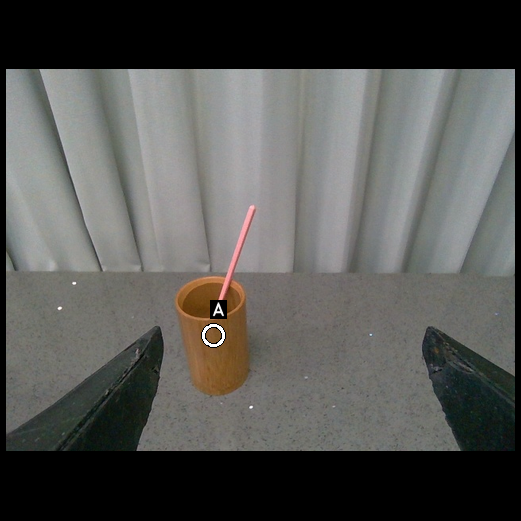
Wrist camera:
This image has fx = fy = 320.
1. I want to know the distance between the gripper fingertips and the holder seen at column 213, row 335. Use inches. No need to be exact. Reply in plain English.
Roughly 10 in.
